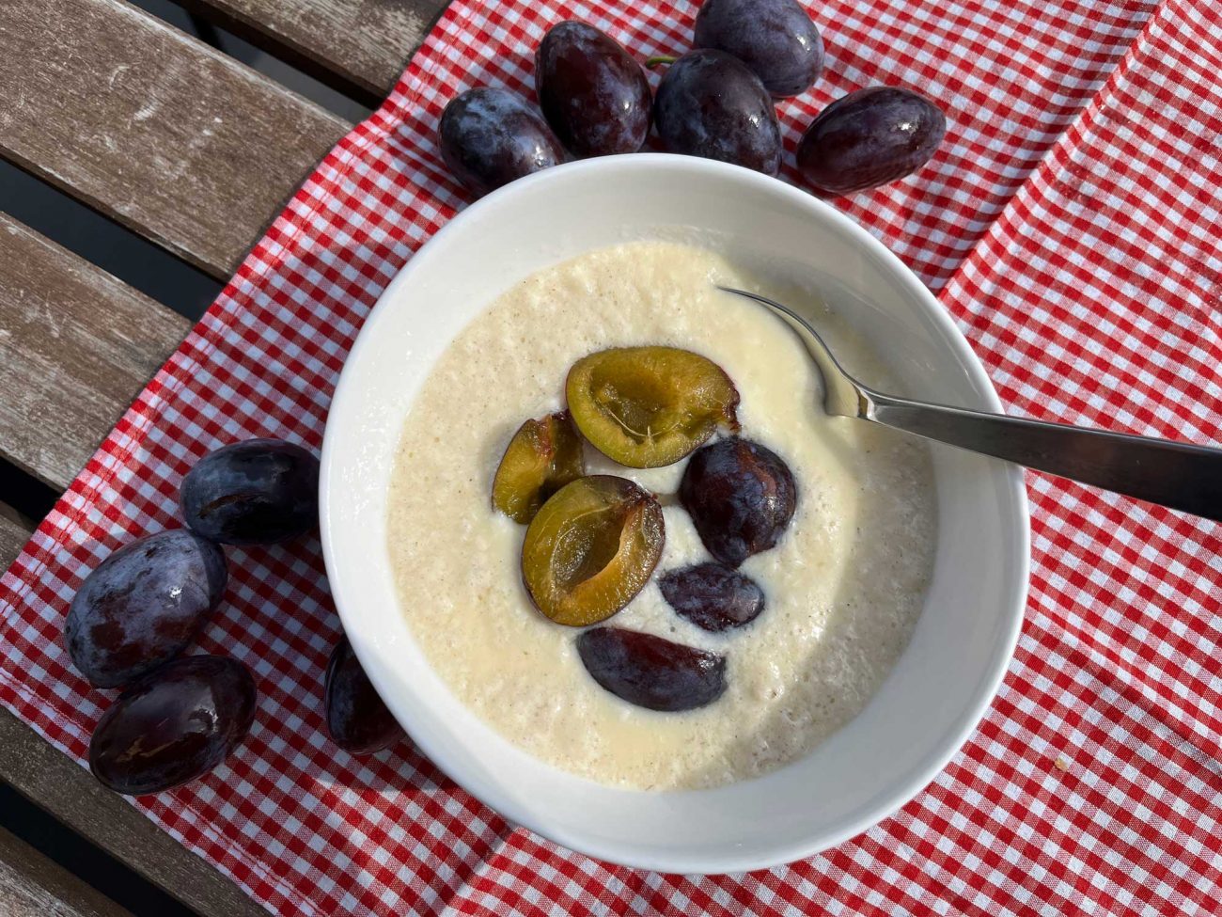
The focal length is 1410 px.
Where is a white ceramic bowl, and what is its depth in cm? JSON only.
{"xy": [913, 355], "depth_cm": 33.1}
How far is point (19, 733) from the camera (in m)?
0.37
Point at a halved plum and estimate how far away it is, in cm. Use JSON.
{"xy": [649, 403], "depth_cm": 33.2}
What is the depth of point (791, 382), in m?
0.33
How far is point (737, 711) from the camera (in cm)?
32.8
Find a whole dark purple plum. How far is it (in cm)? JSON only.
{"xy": [172, 725], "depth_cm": 33.8}
